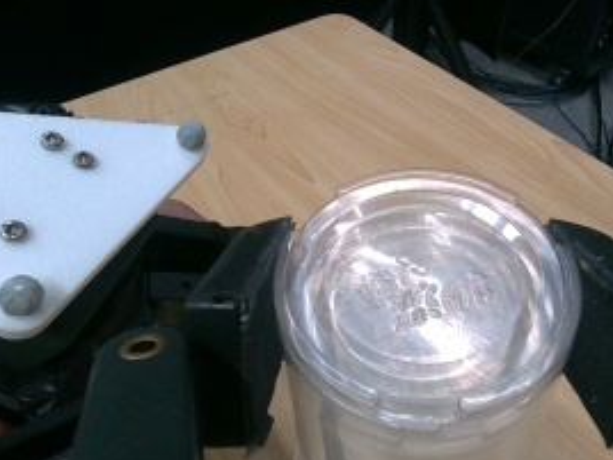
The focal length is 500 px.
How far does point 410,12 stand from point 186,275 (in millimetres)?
1412

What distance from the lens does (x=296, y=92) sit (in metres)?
0.474

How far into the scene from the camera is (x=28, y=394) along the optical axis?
0.436 feet

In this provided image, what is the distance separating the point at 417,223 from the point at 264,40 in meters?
0.512

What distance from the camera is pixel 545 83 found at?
1.460 metres

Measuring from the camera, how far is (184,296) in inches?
6.48

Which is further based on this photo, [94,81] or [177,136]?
[94,81]

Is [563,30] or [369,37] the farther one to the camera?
[563,30]

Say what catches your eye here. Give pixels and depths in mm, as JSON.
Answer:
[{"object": "top cup", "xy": [428, 294], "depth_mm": 79}]

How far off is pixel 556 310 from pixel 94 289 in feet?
0.405

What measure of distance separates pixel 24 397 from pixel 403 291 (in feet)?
0.345

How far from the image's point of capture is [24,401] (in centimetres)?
13.2

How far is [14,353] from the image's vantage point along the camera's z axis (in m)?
0.135

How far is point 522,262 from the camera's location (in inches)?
3.17

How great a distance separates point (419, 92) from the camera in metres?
0.460

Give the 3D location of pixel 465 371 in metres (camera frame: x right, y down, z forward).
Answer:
(0.023, 0.021, 0.070)

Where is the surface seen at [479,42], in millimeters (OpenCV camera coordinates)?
(500, -544, 1391)

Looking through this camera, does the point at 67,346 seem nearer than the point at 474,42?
Yes
